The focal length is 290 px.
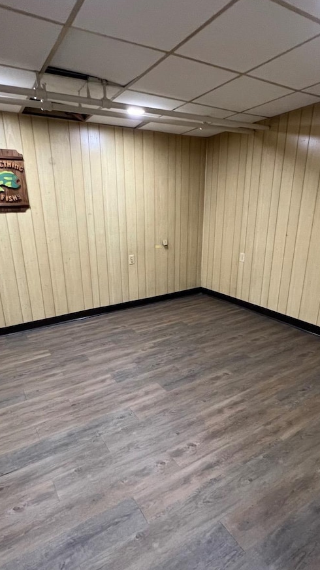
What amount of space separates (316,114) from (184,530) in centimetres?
384

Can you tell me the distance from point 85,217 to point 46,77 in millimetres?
1606

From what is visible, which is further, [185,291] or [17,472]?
[185,291]

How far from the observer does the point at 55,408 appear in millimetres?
2187

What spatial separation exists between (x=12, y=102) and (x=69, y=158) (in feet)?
3.38

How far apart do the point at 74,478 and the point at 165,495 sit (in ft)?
1.79

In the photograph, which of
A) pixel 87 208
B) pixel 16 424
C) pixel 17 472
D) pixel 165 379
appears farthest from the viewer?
pixel 87 208

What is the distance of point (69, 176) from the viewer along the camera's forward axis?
3639 mm

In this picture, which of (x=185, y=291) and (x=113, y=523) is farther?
(x=185, y=291)

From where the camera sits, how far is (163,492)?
151 centimetres

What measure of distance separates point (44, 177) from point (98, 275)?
1366 mm

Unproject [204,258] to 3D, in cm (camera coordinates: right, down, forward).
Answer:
(74, -42, 503)

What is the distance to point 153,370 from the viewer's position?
2.72m

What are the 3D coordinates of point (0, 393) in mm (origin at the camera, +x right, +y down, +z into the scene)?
(-1376, 941, 2368)

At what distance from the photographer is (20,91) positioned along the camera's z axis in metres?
2.39

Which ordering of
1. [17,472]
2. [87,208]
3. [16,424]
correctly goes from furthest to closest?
[87,208] > [16,424] > [17,472]

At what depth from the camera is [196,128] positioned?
3887mm

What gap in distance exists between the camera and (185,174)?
459cm

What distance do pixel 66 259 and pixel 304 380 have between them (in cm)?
303

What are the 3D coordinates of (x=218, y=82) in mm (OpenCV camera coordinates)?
(476, -1655, 2581)

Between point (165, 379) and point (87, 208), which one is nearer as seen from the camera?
point (165, 379)

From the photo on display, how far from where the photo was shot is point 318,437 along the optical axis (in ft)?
6.32

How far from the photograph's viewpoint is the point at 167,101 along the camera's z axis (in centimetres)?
305
